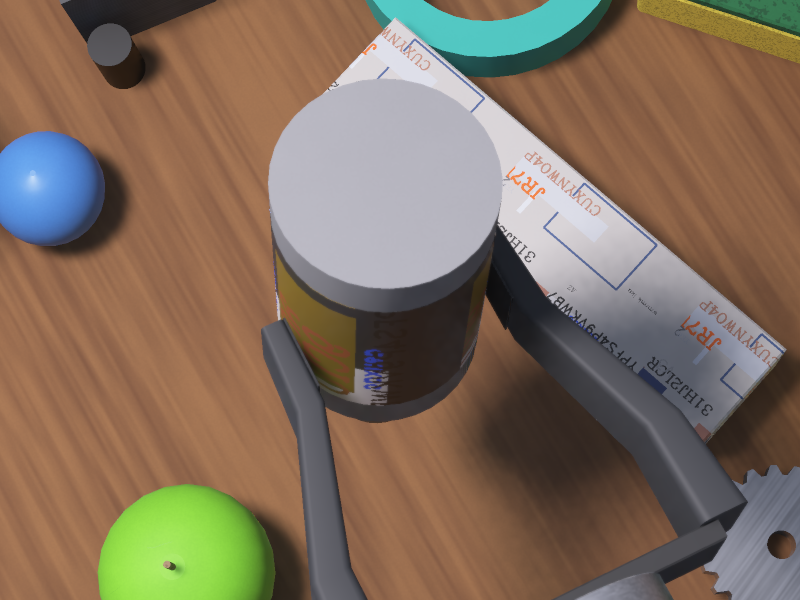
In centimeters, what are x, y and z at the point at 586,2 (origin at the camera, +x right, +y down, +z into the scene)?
(6.9, -11.1, 72.5)

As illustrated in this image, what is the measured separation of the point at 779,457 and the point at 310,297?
267 millimetres

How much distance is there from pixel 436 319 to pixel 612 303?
0.630ft

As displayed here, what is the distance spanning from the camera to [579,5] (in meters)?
0.725

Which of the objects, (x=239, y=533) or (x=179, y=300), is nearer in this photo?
(x=239, y=533)

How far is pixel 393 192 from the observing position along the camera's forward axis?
0.493m

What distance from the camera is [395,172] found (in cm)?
49.5

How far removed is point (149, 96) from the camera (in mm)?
754

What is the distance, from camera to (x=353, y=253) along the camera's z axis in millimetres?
486

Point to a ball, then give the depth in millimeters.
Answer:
(49, 188), 706 millimeters

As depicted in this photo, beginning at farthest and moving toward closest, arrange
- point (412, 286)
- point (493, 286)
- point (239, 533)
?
1. point (239, 533)
2. point (493, 286)
3. point (412, 286)

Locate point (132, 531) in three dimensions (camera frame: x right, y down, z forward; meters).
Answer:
(-0.091, 0.079, 0.667)

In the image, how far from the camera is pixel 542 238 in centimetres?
69.7

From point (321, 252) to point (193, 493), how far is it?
21.3 centimetres

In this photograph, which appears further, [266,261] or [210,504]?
[266,261]

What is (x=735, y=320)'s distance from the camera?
686mm

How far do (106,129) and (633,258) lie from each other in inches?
8.31

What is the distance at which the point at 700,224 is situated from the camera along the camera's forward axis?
729 millimetres
